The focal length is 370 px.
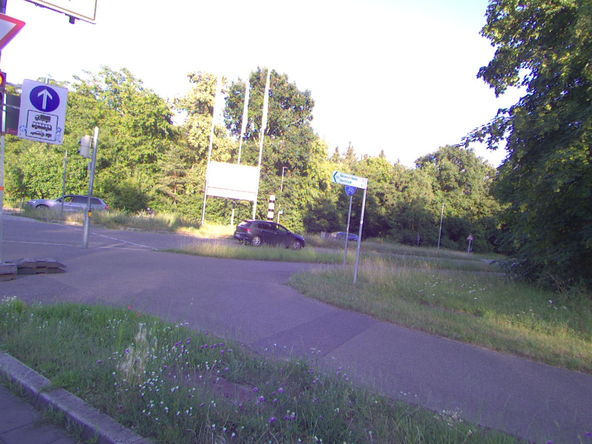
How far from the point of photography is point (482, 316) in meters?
7.25

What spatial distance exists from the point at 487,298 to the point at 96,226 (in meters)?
17.9

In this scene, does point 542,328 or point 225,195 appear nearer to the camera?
point 542,328

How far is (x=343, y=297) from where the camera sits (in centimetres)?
714

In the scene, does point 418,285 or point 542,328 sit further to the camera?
point 418,285

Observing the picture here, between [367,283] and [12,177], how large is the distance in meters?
45.6

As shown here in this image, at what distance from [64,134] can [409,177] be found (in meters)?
63.1

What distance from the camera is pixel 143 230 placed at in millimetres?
19742

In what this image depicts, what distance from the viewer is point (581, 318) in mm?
6529

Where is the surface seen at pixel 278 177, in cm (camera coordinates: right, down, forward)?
(-229, -560, 4831)

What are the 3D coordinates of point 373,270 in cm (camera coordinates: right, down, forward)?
(212, 128, 990)

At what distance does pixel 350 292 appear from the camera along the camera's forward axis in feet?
25.4

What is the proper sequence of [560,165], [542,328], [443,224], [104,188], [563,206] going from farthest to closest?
1. [443,224]
2. [104,188]
3. [563,206]
4. [560,165]
5. [542,328]

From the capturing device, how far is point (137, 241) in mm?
15298

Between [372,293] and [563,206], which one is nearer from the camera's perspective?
[372,293]

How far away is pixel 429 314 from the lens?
652 cm

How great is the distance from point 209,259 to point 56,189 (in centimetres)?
3482

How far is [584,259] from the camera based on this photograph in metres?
9.55

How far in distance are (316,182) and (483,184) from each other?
42.5m

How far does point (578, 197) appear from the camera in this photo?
318 inches

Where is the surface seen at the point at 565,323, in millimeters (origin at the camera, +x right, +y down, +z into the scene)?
(4700, 1704, 6286)

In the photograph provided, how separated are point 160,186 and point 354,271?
1510 inches

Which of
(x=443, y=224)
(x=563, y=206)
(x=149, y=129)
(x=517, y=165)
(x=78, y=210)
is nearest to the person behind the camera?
(x=517, y=165)
